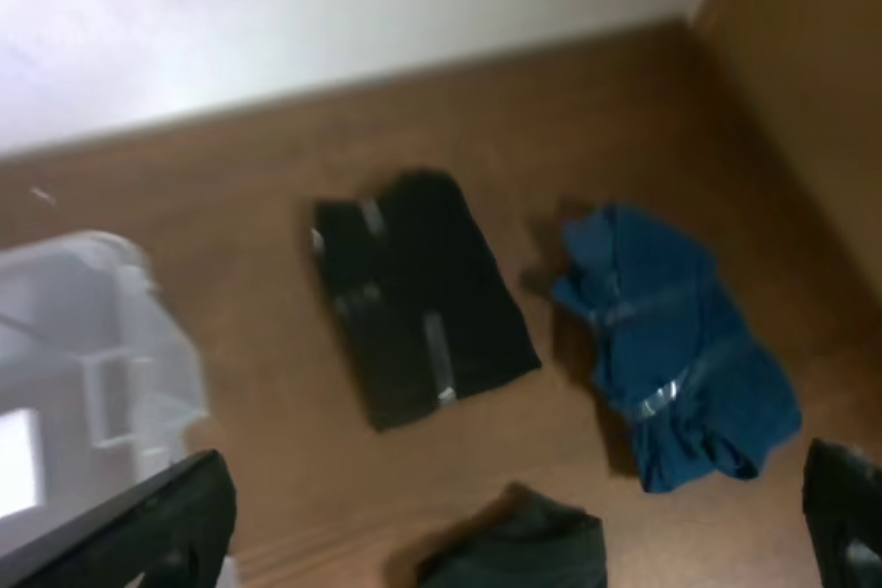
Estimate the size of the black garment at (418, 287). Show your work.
Physical size ≈ 17.1 cm
Edge pixels: (385, 191), (457, 397)
Size in pixels = sqrt((457 - 385)^2 + (397 - 191)^2) = 218 px
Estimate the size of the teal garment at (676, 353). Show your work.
Physical size ≈ 23.0 cm
Edge pixels: (607, 206), (735, 476)
Size in pixels = sqrt((735 - 607)^2 + (476 - 206)^2) = 299 px
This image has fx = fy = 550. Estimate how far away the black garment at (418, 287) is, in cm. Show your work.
Depth = focal length * physical size / size in pixels = 550 * 17.1 / 218 = 43.1 cm
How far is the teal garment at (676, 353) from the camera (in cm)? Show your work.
Depth = focal length * physical size / size in pixels = 550 * 23.0 / 299 = 42.3 cm
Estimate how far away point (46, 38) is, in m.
0.423
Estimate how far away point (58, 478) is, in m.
0.380
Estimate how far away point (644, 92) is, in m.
0.587
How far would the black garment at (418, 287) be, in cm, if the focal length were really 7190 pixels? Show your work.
Depth = focal length * physical size / size in pixels = 7190 * 17.1 / 218 = 564.0 cm
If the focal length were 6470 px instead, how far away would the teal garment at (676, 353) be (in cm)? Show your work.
Depth = focal length * physical size / size in pixels = 6470 * 23.0 / 299 = 497.7 cm
